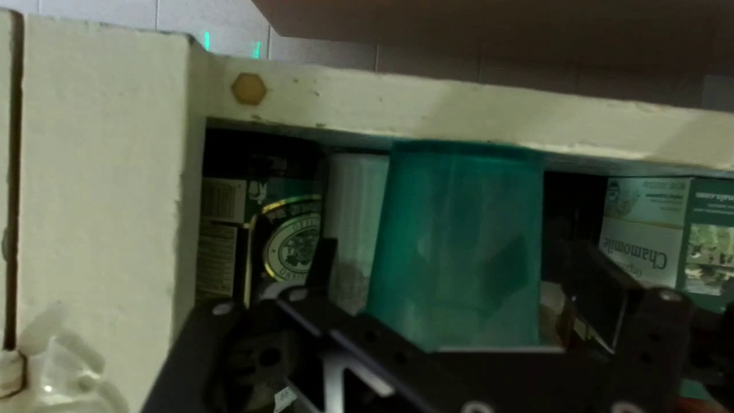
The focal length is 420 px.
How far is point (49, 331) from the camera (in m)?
0.126
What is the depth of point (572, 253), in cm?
15.4
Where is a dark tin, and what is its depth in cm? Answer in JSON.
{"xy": [292, 247], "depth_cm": 20.0}
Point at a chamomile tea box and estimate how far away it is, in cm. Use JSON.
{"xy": [648, 229], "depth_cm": 23.6}
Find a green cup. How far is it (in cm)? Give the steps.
Pixel: (459, 224)
Opposite edges: (376, 244), (540, 248)
Size in the image = √((540 - 376)² + (248 - 244)²) = 164 px
True size ≈ 6.8 cm
Depth = focal length · true size / size in the image = 420 · 6.8 / 164 = 17.4 cm
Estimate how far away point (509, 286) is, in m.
0.164
